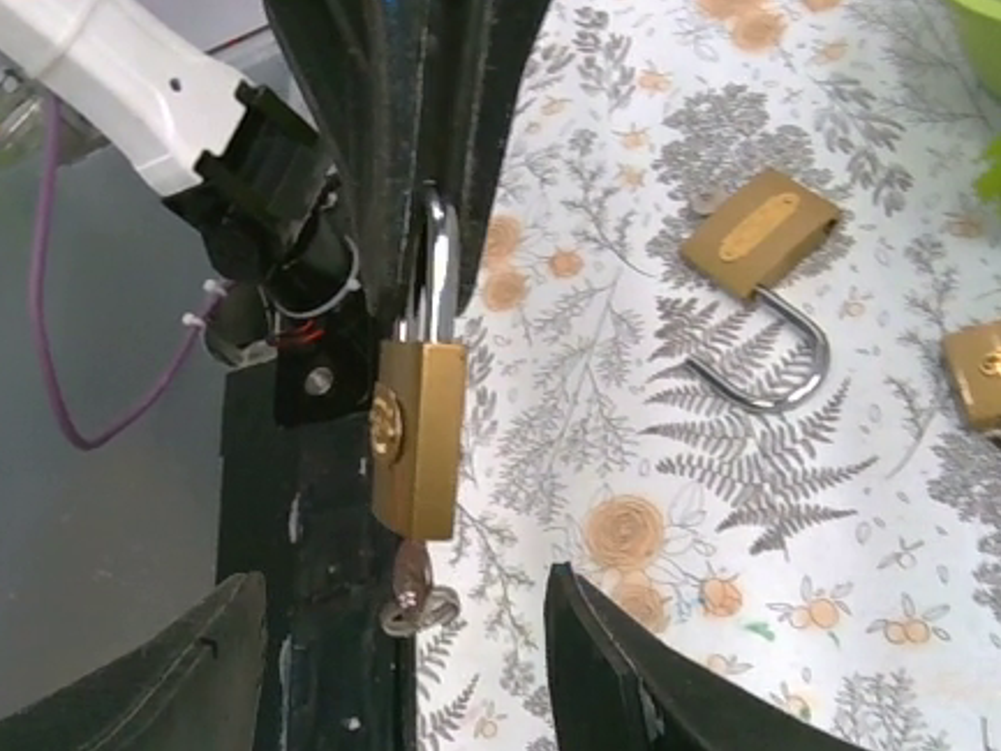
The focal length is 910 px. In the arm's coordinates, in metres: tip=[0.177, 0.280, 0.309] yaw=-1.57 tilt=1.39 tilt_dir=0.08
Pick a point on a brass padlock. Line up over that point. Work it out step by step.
Brass padlock: pixel (417, 417)
Going straight down, the gripper lands at: (408, 592)
Error right in the picture: about 0.010 m
Error up in the picture: about 0.021 m
Picture right, in the arm's axes = (cos(yaw), sin(yaw)) = (cos(-1.57), sin(-1.57)) = (0.001, -1.000)
Picture up, in the arm's axes = (-sin(yaw), cos(yaw)) = (1.000, 0.001)
Move = error right * picture right + error up * picture up = 0.010 * (0.001, -1.000) + 0.021 * (1.000, 0.001) = (0.021, -0.010) m
Goal = tip + move = (0.177, 0.280) + (0.021, -0.010) = (0.198, 0.270) m
Length of the move = sqrt(0.021^2 + (-0.010)^2) = 0.023 m
Already lined up (within 0.02 m)? 0.023 >= 0.02, so no
